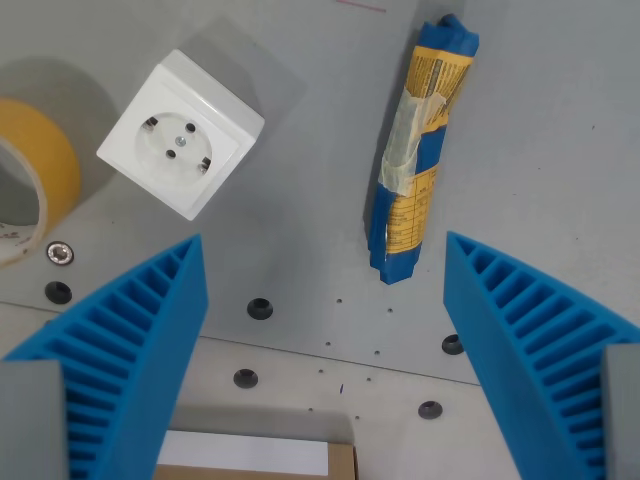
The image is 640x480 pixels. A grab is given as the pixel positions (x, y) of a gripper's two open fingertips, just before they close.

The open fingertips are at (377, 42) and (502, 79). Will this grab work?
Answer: No

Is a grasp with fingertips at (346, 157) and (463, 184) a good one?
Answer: Yes

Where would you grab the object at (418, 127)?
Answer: [[362, 149], [455, 163]]

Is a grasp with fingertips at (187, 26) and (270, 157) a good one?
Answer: No

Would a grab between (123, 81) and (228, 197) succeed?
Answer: Yes

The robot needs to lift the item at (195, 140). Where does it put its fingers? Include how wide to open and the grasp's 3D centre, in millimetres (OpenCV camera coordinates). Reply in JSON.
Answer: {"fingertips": [[120, 84], [245, 179]], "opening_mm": 84, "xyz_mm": [-78, -63, 343]}

